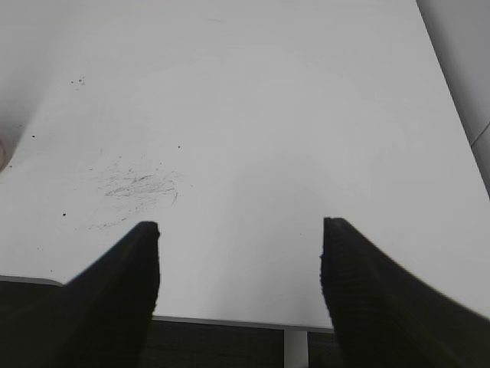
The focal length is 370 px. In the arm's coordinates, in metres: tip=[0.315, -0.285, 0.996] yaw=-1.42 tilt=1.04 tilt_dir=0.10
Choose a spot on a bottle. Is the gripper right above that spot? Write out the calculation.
Bottle: at (2, 150)
Going straight down, the gripper lands at: (216, 362)
Gap right in the image ≈ -0.233 m
Gap up in the image ≈ 0.204 m
Image right, in the arm's axes = (cos(yaw), sin(yaw)) = (cos(-1.42), sin(-1.42)) = (0.150, -0.989)
Image up, in the arm's axes = (-sin(yaw), cos(yaw)) = (0.989, 0.150)
Move = gap right × image right + gap up × image up = -0.233 × (0.150, -0.989) + 0.204 × (0.989, 0.150) = (0.167, 0.261) m
Target = tip + move = (0.315, -0.285) + (0.167, 0.261) = (0.482, -0.024) m
Length of the move = √(0.167² + 0.261²) = 0.310 m
Lined up (within 0.02 m)? 0.310 ≥ 0.02, so no
